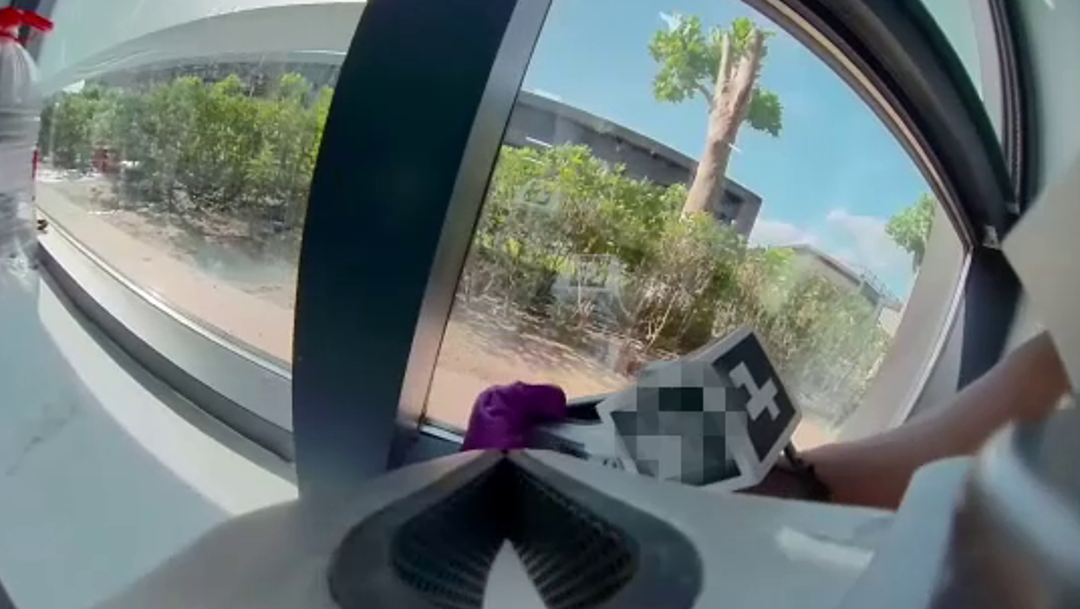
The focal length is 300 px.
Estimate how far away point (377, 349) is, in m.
0.16
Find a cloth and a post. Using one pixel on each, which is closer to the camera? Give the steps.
Cloth: at (512, 412), depth: about 24.2 cm
Post: at (434, 124), depth: about 12.1 cm
Comparison: 12.1 < 24.2
Closer: post
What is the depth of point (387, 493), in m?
0.07
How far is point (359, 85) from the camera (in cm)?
11.5
